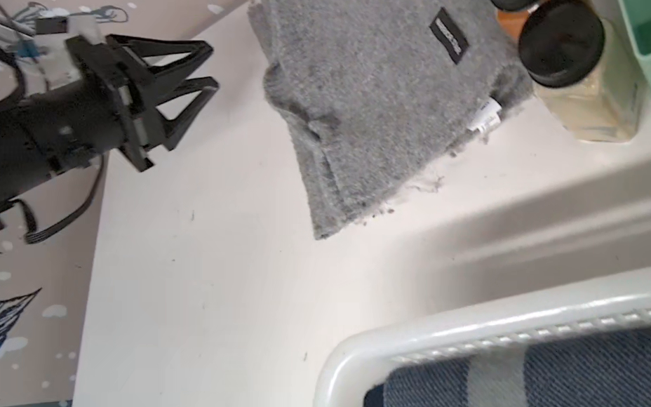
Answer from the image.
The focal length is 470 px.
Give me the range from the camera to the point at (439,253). That's 36.1 cm.
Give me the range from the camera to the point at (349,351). That's 27.3 cm.
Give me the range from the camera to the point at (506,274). That's 31.8 cm.
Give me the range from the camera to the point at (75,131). That's 41.9 cm.
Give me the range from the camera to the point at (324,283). That's 44.4 cm.
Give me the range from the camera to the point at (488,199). That's 33.9 cm.
